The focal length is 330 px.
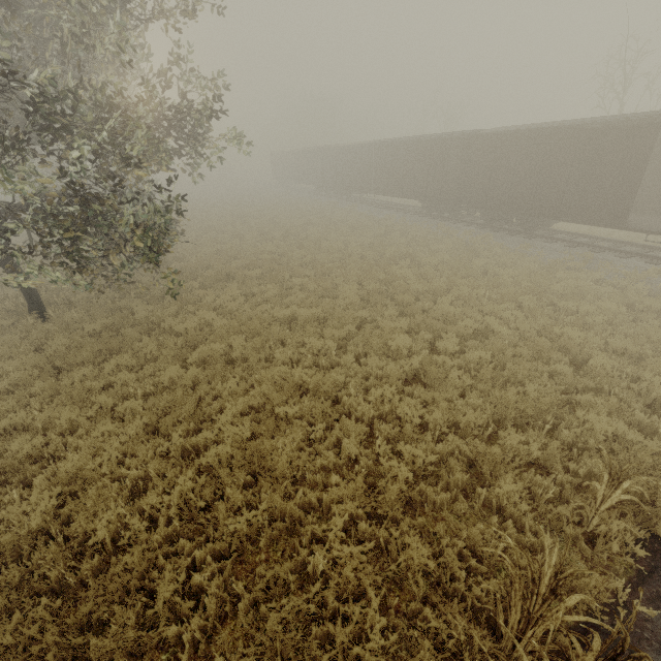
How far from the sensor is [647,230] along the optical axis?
39.1ft

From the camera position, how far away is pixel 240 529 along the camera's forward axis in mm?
4492

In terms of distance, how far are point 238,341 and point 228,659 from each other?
6.33 meters

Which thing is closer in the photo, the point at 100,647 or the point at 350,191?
the point at 100,647

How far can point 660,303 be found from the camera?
986cm

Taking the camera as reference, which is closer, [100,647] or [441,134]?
[100,647]

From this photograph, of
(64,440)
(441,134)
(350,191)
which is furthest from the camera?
(350,191)

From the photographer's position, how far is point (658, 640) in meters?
3.65

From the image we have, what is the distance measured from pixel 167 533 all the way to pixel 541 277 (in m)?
13.7

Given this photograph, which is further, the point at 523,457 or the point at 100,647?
the point at 523,457

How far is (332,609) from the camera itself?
3650mm

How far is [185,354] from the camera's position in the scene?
332 inches

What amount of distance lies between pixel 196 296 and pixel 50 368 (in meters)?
4.89

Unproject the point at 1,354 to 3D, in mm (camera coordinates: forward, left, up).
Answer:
(8648, 8608, -635)

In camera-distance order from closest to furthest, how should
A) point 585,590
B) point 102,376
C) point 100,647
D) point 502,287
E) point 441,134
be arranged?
point 100,647 → point 585,590 → point 102,376 → point 502,287 → point 441,134

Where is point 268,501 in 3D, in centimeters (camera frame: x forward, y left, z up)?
(484, 92, -251)

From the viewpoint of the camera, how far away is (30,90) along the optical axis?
568 cm

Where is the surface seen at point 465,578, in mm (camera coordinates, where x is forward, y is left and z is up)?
(4203, -1714, -3159)

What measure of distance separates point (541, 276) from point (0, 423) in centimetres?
1595

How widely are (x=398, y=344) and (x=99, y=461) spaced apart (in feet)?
21.5

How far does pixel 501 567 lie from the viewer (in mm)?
4301

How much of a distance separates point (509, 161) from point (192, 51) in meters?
14.3

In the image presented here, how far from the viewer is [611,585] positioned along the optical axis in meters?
4.01
